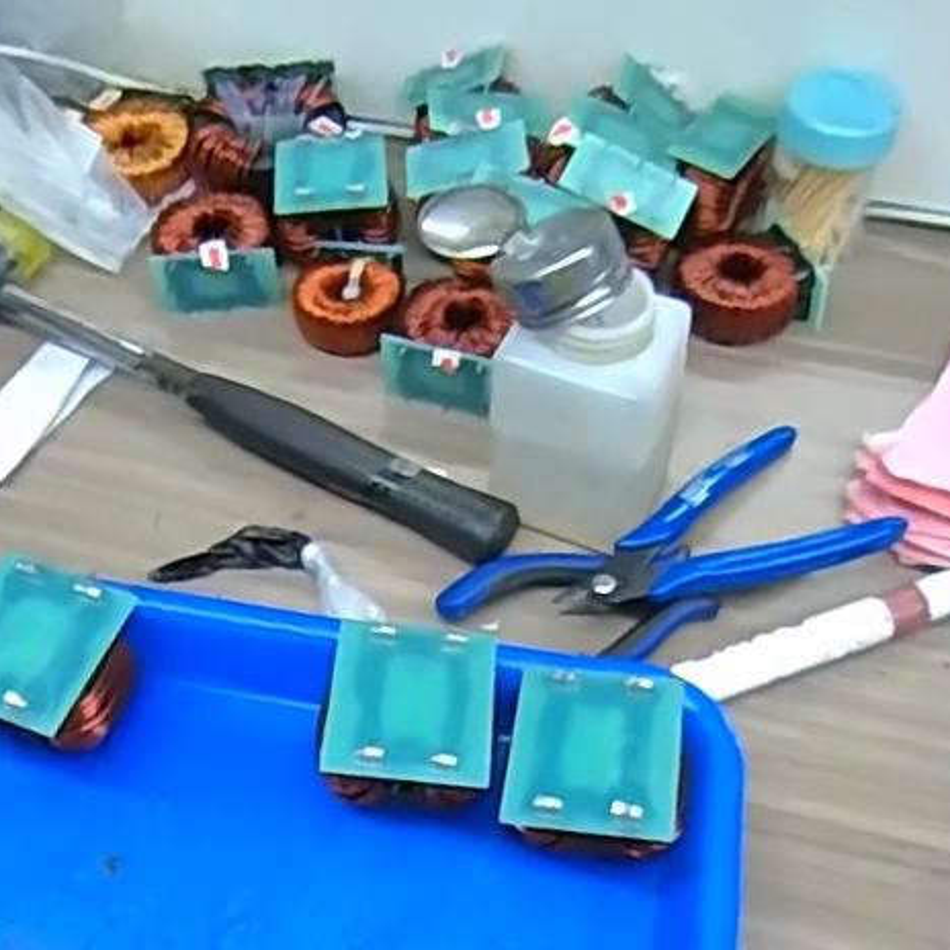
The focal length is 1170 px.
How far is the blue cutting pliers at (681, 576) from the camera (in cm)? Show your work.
Edge pixels: (434, 606), (796, 442)
Physical size across the view ~ 13.5 cm
Size in the image = sqrt((796 - 434)**2 + (606 - 442)**2) = 397 px
Distance = focal length * physical size / size in the image = 1170 * 13.5 / 397 = 39.8 cm
